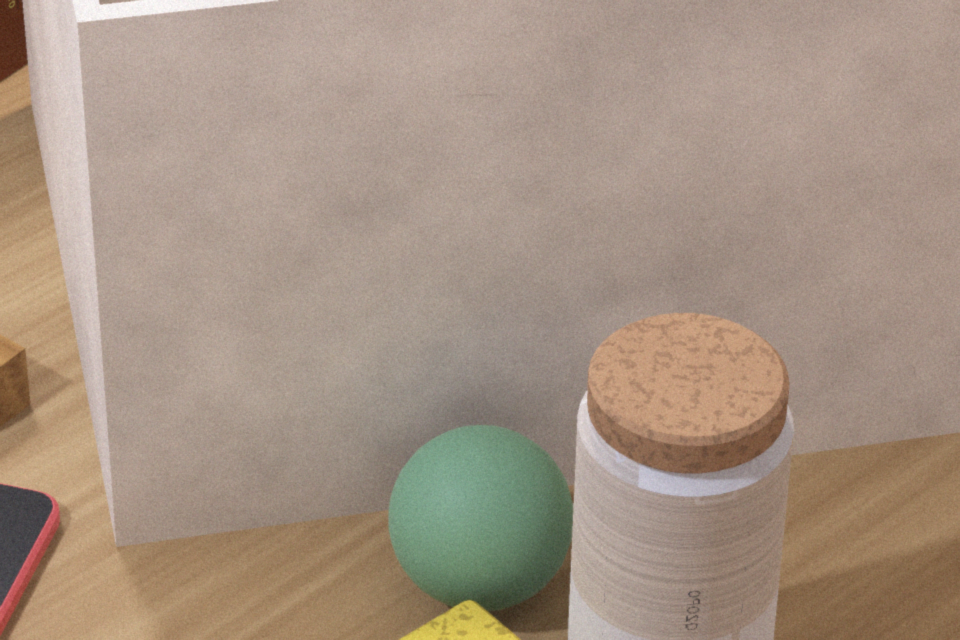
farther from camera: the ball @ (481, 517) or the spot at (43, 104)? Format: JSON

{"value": "spot at (43, 104)"}

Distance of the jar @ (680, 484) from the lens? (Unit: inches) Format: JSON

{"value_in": 40.5}

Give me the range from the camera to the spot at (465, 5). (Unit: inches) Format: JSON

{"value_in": 42.1}

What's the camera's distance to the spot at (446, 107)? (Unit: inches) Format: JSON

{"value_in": 43.1}

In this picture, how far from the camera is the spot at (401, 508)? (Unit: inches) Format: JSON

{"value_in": 44.8}

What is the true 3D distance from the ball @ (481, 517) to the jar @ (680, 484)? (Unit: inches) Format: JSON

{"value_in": 4.4}

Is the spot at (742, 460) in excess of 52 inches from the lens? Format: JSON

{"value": false}

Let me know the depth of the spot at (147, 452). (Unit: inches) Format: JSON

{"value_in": 45.7}

